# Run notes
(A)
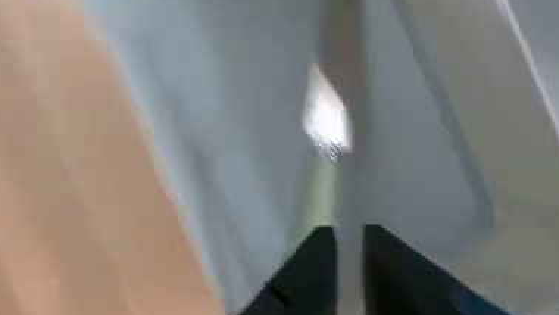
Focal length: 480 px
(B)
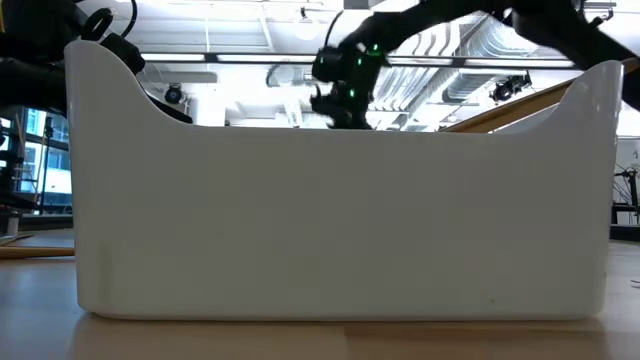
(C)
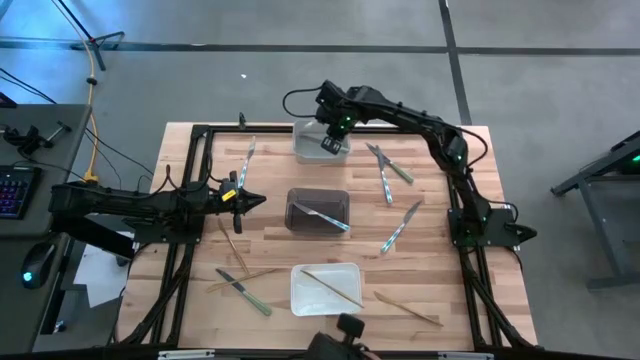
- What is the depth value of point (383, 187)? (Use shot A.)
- 0.246m
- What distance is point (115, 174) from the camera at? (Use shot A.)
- 0.242m
